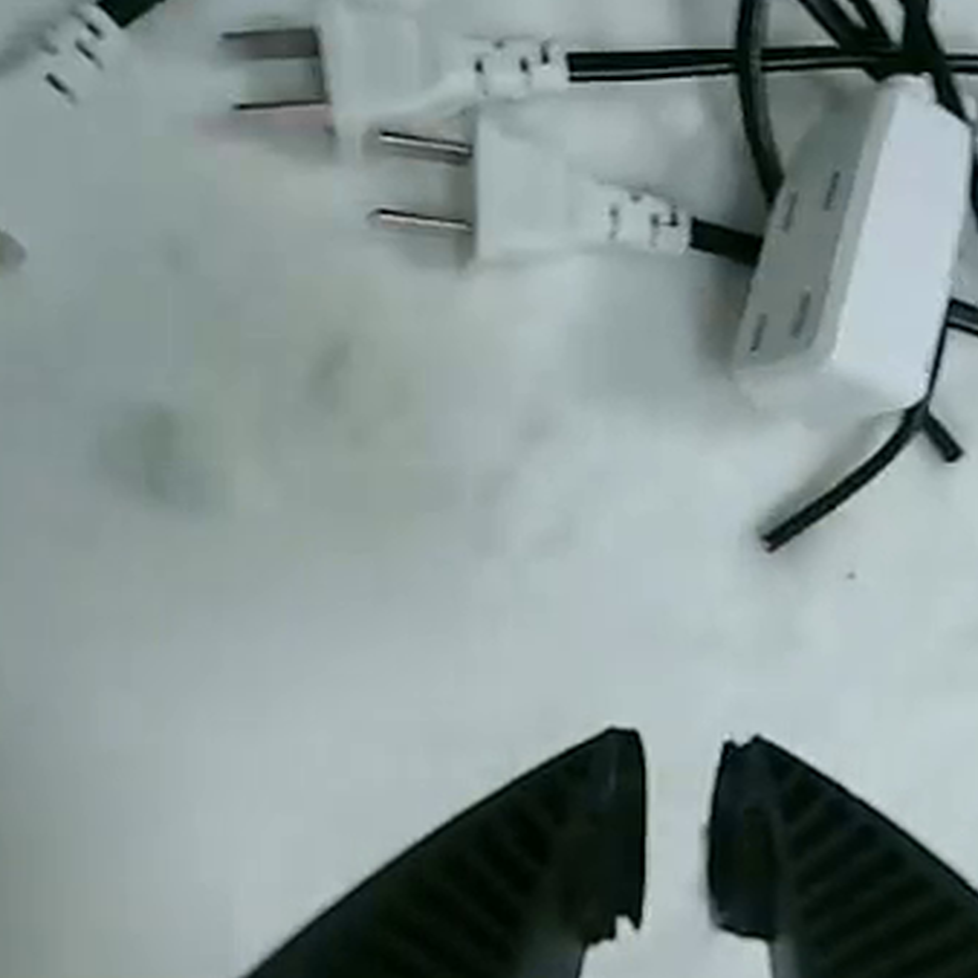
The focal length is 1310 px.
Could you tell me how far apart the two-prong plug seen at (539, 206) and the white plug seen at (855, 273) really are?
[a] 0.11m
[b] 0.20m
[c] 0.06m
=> [c] 0.06m
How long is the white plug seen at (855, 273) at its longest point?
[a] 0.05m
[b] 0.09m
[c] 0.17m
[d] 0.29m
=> [a] 0.05m
